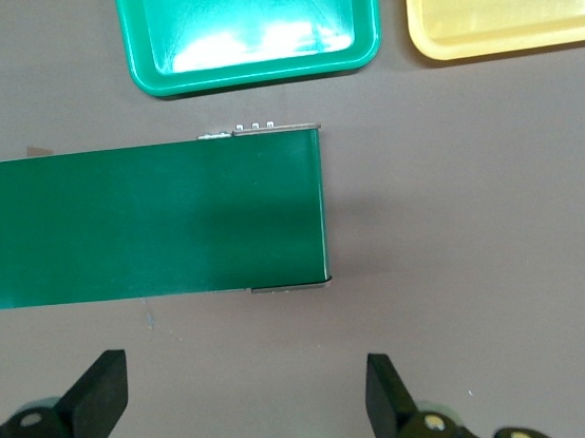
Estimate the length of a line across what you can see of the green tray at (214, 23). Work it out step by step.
Actual size ≈ 25.3 cm
Edge pixels: (121, 27), (378, 27)
Size in pixels = 378 - 121 = 257 px
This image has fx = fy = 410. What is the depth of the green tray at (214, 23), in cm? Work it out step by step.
Depth = focal length · actual size / size in pixels = 410 · 25.3 / 257 = 40.4 cm
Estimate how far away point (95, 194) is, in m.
0.386
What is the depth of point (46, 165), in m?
0.380
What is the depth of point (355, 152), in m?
0.448
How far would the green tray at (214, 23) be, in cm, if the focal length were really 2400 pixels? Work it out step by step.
Depth = focal length · actual size / size in pixels = 2400 · 25.3 / 257 = 236.3 cm
